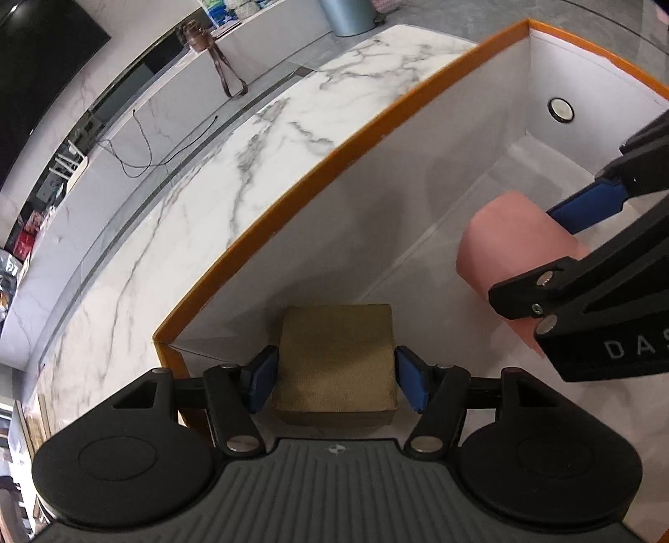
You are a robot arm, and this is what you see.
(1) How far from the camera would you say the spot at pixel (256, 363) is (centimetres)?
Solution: 12.0cm, roughly.
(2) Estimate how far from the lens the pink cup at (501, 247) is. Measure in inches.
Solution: It's 5.0in away.
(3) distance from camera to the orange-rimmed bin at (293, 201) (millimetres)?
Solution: The depth is 125mm.
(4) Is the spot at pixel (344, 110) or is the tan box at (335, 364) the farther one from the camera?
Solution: The spot at pixel (344, 110) is more distant.
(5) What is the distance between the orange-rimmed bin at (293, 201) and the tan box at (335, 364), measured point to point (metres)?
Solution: Roughly 0.074m in a straight line.
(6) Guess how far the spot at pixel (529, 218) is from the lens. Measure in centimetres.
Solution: About 12.7cm from the camera.
